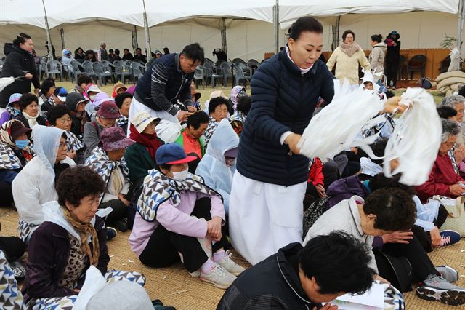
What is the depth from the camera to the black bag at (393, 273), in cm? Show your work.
Edges: (373, 251), (412, 283)
True size across the view: about 34.0 cm
Size in the image = sqrt((412 - 373)^2 + (283 - 251)^2) = 50 px
Focal length: about 440 px
Depth = focal length * true size / size in the image = 440 * 34.0 / 50 = 299.2 cm
